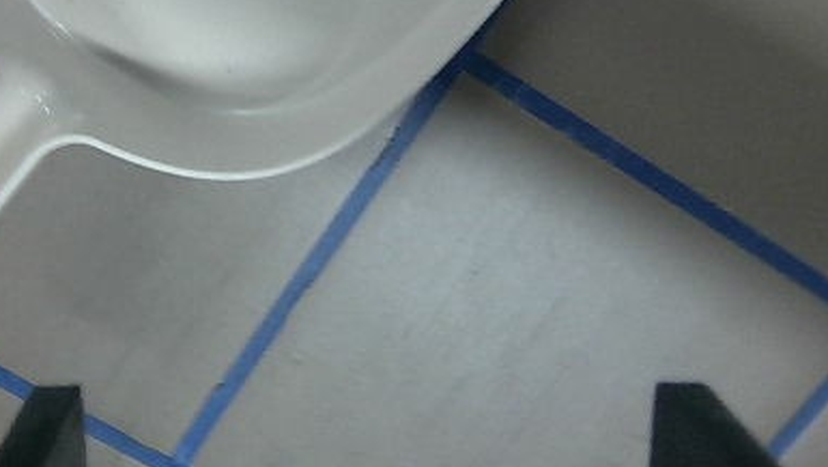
Would lining up on the handle at pixel <13, 143> mean heading right? Reply YES or NO.
NO
Along the line the hand is pointing, how far ahead of the fingertips does the handle at pixel <13, 143> lie? (in millimetres) Leave out the unit.
228
